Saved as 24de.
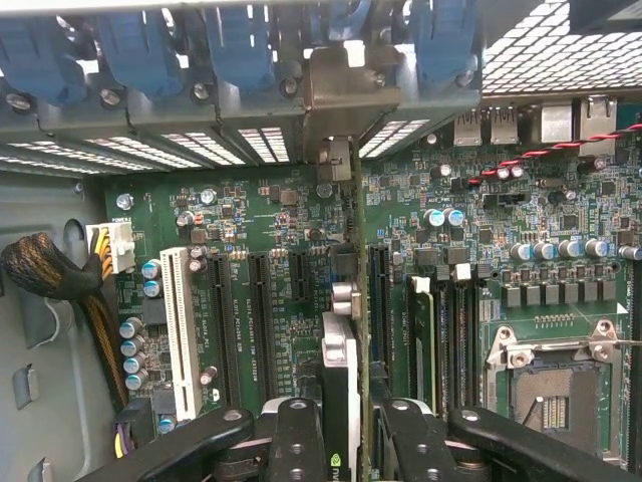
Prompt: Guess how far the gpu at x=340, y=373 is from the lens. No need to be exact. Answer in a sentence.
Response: The range from the camera to the gpu at x=340, y=373 is 12 cm.

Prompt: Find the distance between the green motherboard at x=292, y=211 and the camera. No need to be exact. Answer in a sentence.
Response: Seen from the camera, the green motherboard at x=292, y=211 lies at a depth of 20 cm.

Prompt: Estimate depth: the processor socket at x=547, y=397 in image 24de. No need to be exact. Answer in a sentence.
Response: The processor socket at x=547, y=397 in image 24de sits 22 cm from the camera.

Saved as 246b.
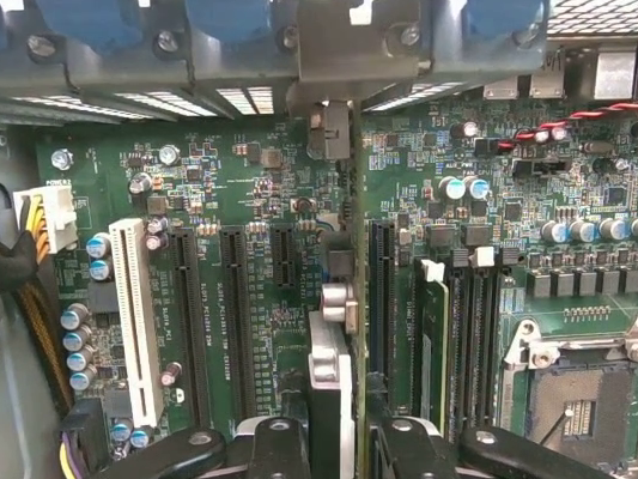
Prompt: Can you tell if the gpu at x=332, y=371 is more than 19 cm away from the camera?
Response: Nope

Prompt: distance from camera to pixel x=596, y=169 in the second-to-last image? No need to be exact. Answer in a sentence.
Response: Measured from the camera, pixel x=596, y=169 in the second-to-last image is 19 cm away.

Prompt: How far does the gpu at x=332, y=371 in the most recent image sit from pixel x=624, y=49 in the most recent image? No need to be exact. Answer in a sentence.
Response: Pixel x=624, y=49 in the most recent image and the gpu at x=332, y=371 in the most recent image are 15 cm apart.

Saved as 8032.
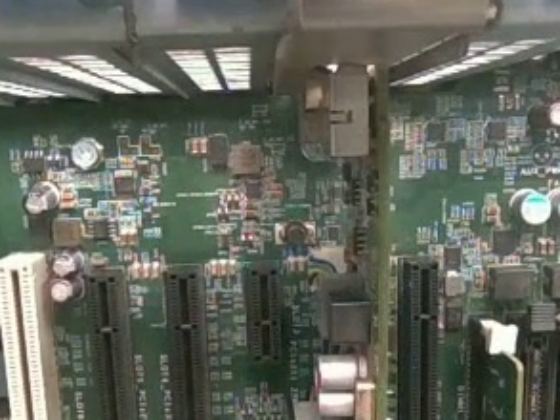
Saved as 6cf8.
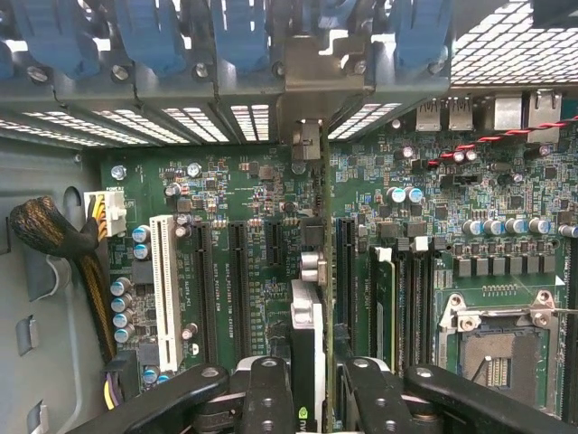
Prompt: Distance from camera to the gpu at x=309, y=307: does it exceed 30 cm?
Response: Nope

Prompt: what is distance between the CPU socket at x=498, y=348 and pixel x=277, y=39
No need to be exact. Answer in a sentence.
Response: The real-world distance between the CPU socket at x=498, y=348 and pixel x=277, y=39 is approximately 22 cm.

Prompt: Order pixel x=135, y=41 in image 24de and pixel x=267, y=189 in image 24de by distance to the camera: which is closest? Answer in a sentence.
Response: Comparing pixel x=135, y=41 in image 24de and pixel x=267, y=189 in image 24de, the smaller distance from the camera belongs to pixel x=135, y=41 in image 24de.

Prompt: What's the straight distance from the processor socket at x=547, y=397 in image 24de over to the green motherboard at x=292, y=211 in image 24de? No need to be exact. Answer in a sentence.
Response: The real-world distance between the processor socket at x=547, y=397 in image 24de and the green motherboard at x=292, y=211 in image 24de is approximately 17 cm.

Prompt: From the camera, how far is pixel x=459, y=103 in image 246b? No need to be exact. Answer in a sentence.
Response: The distance between the lens and pixel x=459, y=103 in image 246b is 19 cm.

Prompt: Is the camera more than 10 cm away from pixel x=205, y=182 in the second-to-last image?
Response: Yep

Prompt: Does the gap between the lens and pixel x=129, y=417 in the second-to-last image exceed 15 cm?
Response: Yep

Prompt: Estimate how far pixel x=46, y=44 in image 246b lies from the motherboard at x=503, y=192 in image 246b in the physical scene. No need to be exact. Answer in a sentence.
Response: As the crow flies, the motherboard at x=503, y=192 in image 246b to pixel x=46, y=44 in image 246b is 18 cm.

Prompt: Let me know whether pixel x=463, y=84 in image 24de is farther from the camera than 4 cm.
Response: Yep

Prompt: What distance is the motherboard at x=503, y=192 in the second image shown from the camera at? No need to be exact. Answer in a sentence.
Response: The range from the camera to the motherboard at x=503, y=192 in the second image shown is 20 cm.

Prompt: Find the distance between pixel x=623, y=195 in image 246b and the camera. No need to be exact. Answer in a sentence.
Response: Pixel x=623, y=195 in image 246b lies at roughly 21 cm from the camera.

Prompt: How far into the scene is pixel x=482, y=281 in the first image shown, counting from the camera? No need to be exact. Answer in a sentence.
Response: Pixel x=482, y=281 in the first image shown has a depth from the camera of 19 cm.

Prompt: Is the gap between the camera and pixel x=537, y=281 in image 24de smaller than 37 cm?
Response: Yep

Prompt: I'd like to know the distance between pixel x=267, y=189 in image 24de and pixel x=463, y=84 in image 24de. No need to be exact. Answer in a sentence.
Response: The direct distance between pixel x=267, y=189 in image 24de and pixel x=463, y=84 in image 24de works out to 12 cm.

